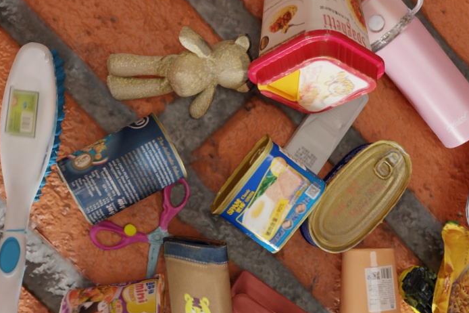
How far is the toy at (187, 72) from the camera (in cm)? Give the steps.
Edge pixels: (106, 63), (250, 83)
Actual span ~ 15.4 cm
Span in the image = sqrt((250 - 106)**2 + (83 - 63)**2) = 145 px
Focal length ~ 620 px
Distance from the camera = focal length * actual span / span in the image = 620 * 15.4 / 145 = 65.8 cm
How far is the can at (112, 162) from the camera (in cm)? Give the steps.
Edge pixels: (72, 196), (174, 145)
Actual span ~ 11.6 cm
Span in the image = sqrt((174 - 72)**2 + (196 - 145)**2) = 114 px
Distance from the camera = focal length * actual span / span in the image = 620 * 11.6 / 114 = 63.1 cm
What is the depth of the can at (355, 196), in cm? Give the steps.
Edge pixels: (398, 143), (313, 246)
Actual span ~ 15.1 cm
Span in the image = sqrt((398 - 313)**2 + (246 - 143)**2) = 134 px
Distance from the camera = focal length * actual span / span in the image = 620 * 15.1 / 134 = 69.9 cm
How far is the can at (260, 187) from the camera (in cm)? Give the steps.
Edge pixels: (296, 160), (241, 230)
Actual span ~ 9.6 cm
Span in the image = sqrt((296 - 241)**2 + (230 - 160)**2) = 89 px
Distance from the camera = focal length * actual span / span in the image = 620 * 9.6 / 89 = 66.9 cm
